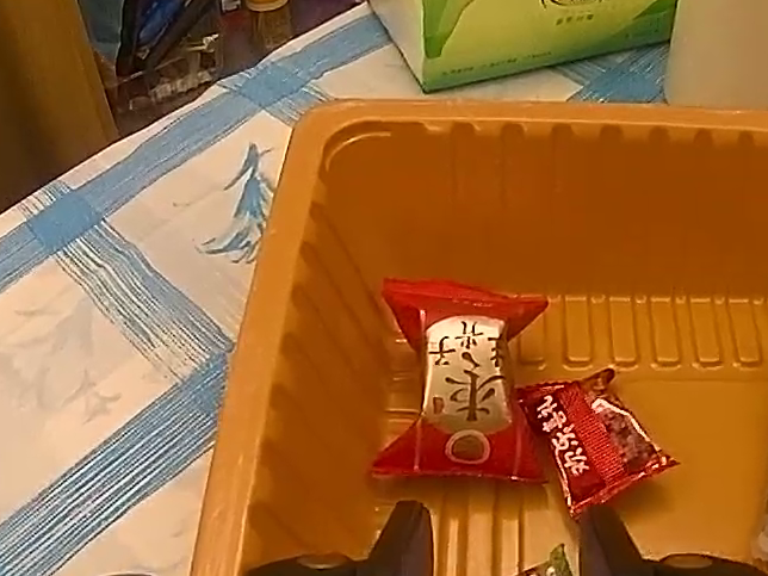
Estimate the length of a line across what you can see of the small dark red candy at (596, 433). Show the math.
Physical span ≈ 3.7 cm
Edge pixels: (570, 380), (624, 489)
Span in pixels = √((624 - 570)² + (489 - 380)²) = 122 px
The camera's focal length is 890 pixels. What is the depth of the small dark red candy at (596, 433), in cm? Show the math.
Distance = focal length × physical span / span in pixels = 890 × 3.7 / 122 = 27.0 cm
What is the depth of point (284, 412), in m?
0.210
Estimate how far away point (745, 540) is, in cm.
25.2
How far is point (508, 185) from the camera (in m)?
0.286
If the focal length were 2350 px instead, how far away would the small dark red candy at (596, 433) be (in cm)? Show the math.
Distance = focal length × physical span / span in pixels = 2350 × 3.7 / 122 = 71.3 cm
